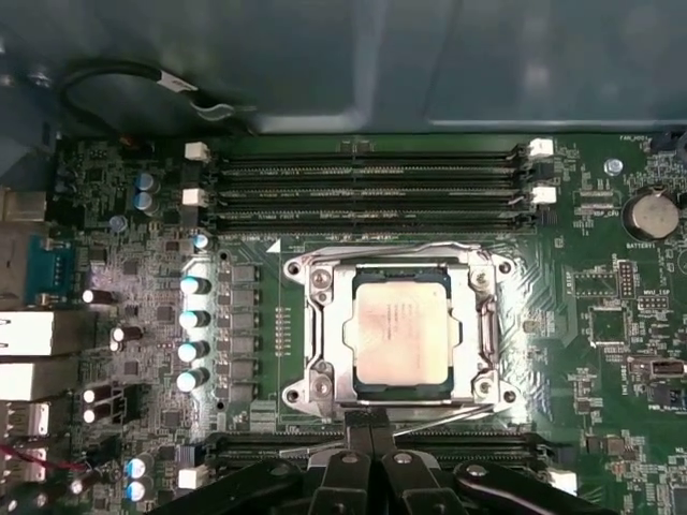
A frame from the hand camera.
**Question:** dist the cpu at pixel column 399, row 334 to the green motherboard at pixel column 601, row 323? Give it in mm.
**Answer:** 91

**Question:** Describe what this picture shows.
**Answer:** A black gripper reaches in from the bottom over a green circuit board with a processor in its socket, memory slots above and below it, and ports along the left side.

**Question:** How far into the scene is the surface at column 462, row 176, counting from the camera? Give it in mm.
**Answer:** 191

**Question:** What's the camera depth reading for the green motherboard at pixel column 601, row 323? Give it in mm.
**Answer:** 187

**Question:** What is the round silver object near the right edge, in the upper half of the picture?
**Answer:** It is a coin cell battery.

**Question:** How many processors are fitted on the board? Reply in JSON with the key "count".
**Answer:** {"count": 1}

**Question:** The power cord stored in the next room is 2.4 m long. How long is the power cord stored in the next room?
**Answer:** The power cord is 2.4 m long.

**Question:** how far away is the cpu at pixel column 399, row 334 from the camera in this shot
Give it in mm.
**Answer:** 180

